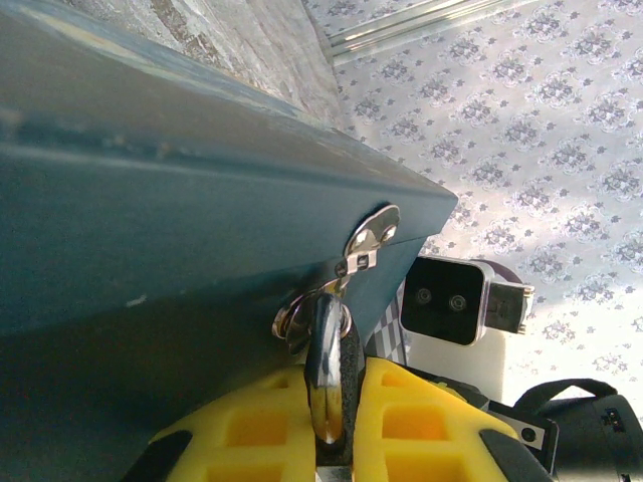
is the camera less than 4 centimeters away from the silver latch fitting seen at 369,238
Nope.
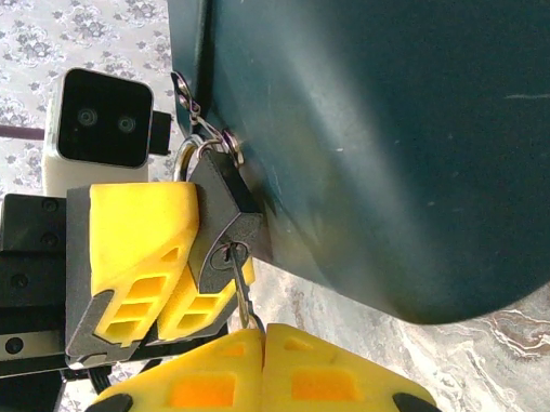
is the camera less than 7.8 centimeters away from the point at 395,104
Yep.
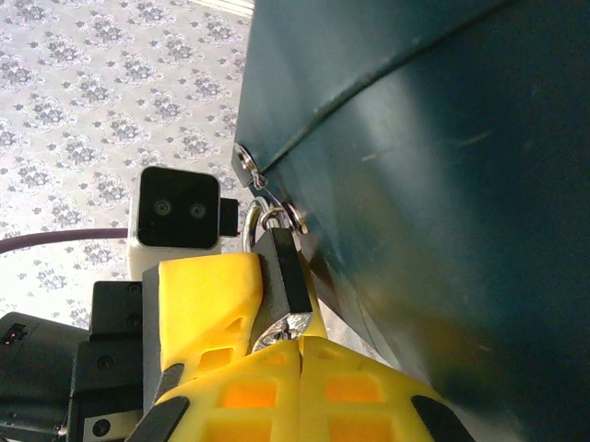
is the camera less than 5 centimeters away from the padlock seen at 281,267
Nope.
